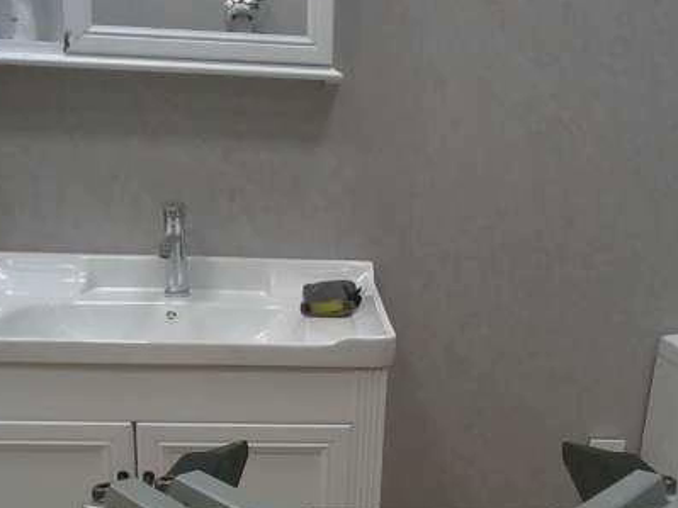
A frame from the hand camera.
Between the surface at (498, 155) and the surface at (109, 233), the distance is 84cm.
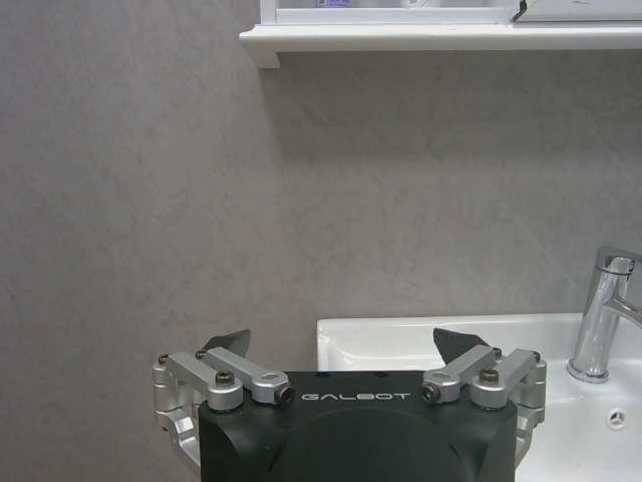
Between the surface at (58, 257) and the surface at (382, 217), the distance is 49cm.
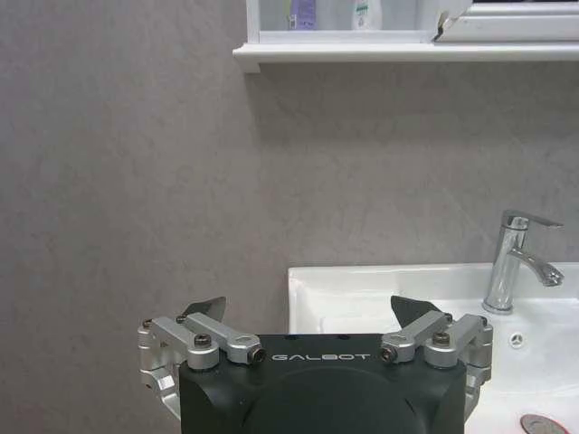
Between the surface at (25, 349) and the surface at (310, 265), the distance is 64cm.
